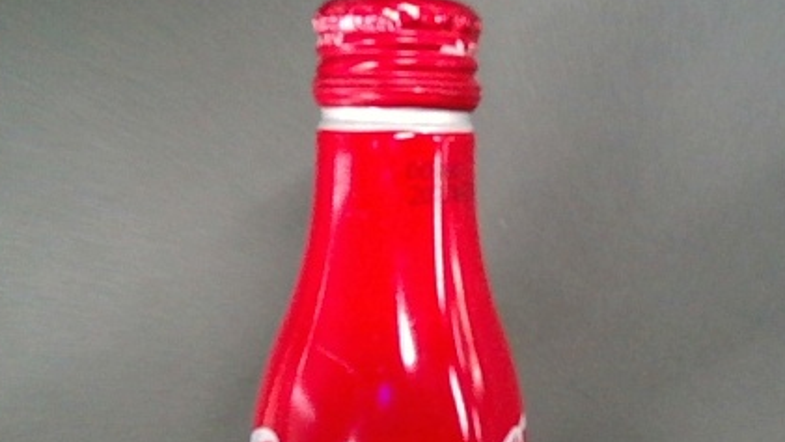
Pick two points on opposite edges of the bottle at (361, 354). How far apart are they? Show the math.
True span ≈ 4.2 cm
Edge pixels: (271, 354), (509, 354)
Span in pixels = 509 - 271 = 238 px
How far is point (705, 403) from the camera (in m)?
0.24
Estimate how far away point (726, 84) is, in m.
0.23
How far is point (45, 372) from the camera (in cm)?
22.9
